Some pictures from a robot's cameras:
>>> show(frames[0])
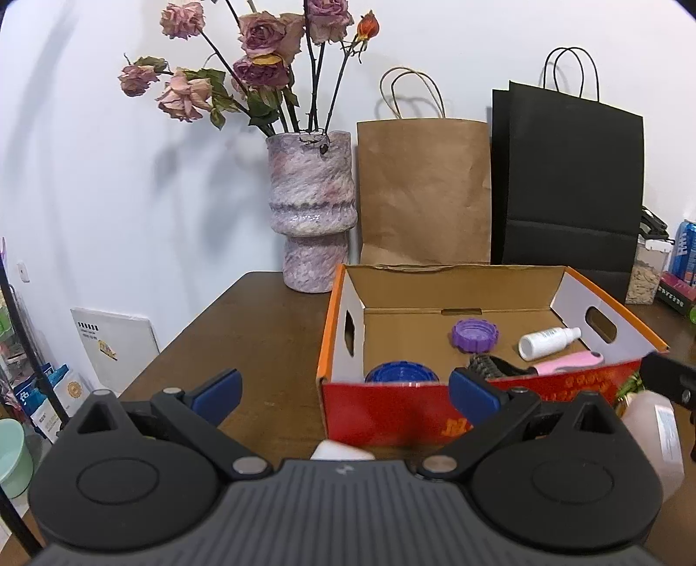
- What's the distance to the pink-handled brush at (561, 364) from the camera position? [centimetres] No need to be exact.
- about 27 cm
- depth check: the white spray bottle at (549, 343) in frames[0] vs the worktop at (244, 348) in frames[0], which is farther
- the worktop
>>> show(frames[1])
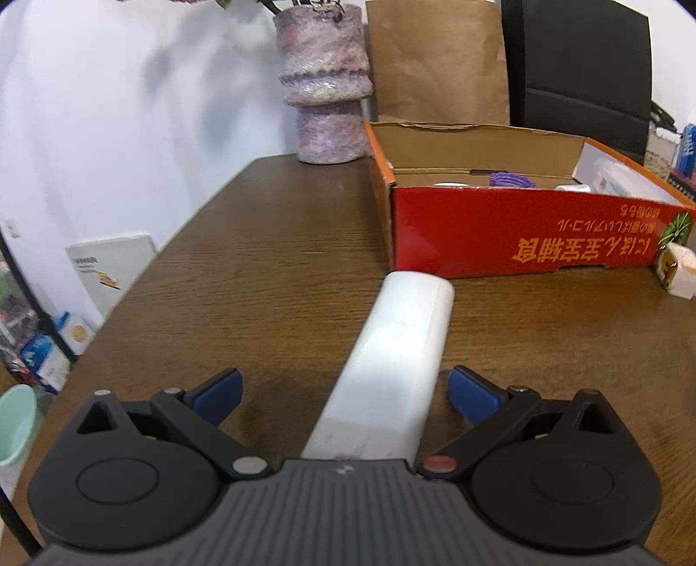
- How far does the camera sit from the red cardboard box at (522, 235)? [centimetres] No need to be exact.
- about 19 cm
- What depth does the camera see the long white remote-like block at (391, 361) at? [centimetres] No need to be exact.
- about 15 cm
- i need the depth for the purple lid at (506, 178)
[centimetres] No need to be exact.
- about 32 cm
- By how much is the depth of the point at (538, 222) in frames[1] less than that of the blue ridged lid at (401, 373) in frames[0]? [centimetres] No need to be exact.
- 10 cm
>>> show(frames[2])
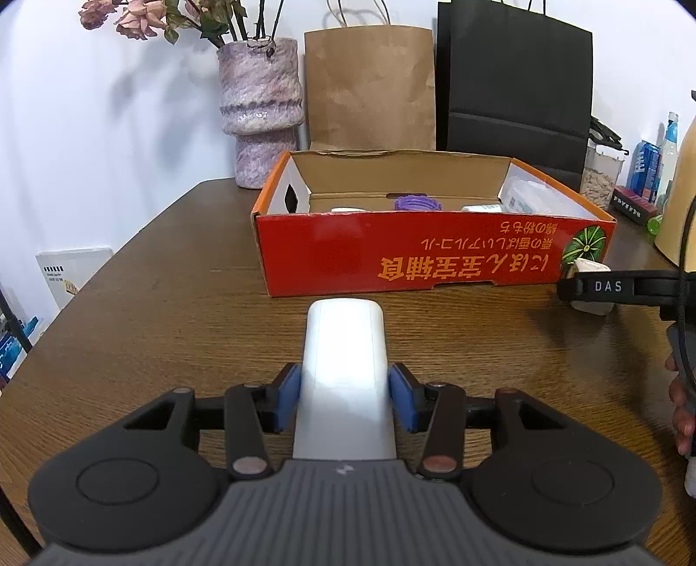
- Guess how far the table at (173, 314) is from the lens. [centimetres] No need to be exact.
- about 24 cm
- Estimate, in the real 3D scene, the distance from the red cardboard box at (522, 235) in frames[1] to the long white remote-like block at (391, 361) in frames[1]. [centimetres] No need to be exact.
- about 13 cm
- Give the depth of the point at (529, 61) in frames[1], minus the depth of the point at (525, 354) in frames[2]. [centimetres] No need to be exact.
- 11 cm
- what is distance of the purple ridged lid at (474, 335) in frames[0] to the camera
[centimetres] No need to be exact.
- about 34 cm
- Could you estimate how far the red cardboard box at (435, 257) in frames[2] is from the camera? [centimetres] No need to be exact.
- about 24 cm
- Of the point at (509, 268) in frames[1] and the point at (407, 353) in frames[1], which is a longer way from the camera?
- the point at (509, 268) in frames[1]
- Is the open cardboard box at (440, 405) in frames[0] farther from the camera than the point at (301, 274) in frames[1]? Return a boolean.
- false
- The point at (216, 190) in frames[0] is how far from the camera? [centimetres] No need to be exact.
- about 58 cm
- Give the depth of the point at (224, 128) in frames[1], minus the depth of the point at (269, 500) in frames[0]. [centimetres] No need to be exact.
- 49 cm
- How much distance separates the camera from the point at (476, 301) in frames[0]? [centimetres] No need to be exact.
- about 42 cm
